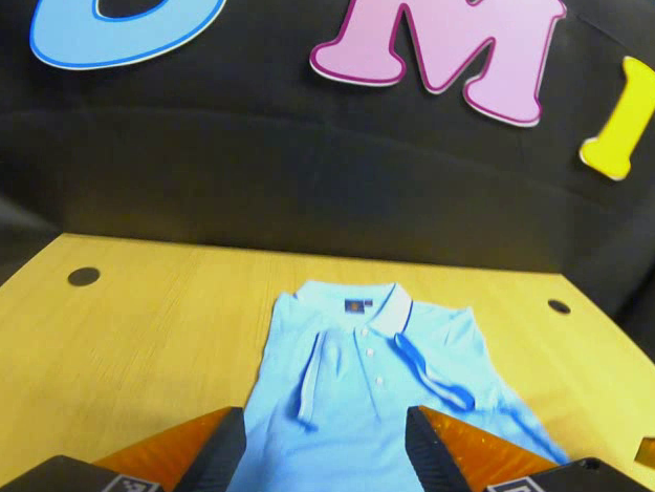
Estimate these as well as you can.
Camera-to-point x=257, y=94 range? Say it as you would aloud. Answer: Thirty-five centimetres
Estimate the distance between the camera and point x=413, y=476. Say it as you would aloud. Answer: Twenty-two centimetres
the depth at point x=456, y=383? Say it as you would aloud. Answer: Thirty-two centimetres
Identify the one closer to the camera: point x=311, y=125 or point x=375, y=298. Answer: Point x=311, y=125
Let me know the depth of point x=138, y=259. Say it as you would aloud. Answer: Forty-seven centimetres
Quick check: how far is point x=138, y=259 from point x=257, y=94? Say it as you would aloud. Answer: Thirty-three centimetres
What's the z-distance of point x=311, y=240 from the camera? Say it as you would aloud. Answer: Fifty-three centimetres
